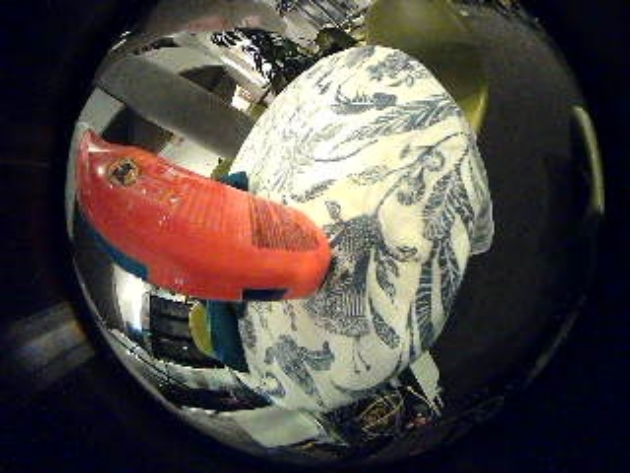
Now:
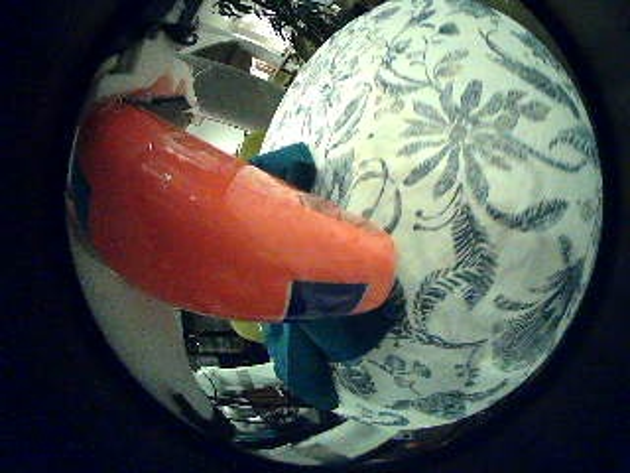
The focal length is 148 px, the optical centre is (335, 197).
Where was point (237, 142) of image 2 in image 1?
[212, 166]
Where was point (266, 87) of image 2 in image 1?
[242, 118]
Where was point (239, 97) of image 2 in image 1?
[216, 125]
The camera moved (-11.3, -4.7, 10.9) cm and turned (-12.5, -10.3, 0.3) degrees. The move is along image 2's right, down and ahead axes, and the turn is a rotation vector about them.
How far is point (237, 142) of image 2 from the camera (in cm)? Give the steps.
In image 1: (212, 166)
Lens distortion: too large to triangulate
Depth: about 479.9 cm
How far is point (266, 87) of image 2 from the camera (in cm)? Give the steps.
In image 1: (242, 118)
Lens distortion: too large to triangulate
Depth: about 129.6 cm
